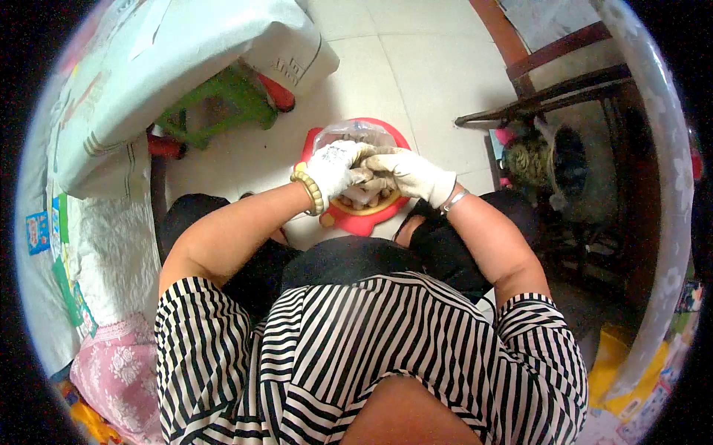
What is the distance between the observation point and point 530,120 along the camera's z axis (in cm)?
53.4

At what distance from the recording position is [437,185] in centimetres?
35.0

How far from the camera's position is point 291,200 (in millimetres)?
302

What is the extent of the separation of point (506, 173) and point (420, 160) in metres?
0.536

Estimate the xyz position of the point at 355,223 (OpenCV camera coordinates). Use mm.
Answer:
(-23, -18, 633)

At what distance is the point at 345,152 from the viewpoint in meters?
0.343

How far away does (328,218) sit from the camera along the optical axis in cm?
62.9

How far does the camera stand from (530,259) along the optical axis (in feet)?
0.925

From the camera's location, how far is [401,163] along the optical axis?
354 millimetres

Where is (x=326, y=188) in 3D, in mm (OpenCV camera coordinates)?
(-55, -62, 332)

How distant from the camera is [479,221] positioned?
32.3cm

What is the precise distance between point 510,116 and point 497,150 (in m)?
0.145

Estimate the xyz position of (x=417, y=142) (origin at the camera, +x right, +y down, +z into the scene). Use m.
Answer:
(0.180, -0.296, 0.712)

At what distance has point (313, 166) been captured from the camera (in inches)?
13.54
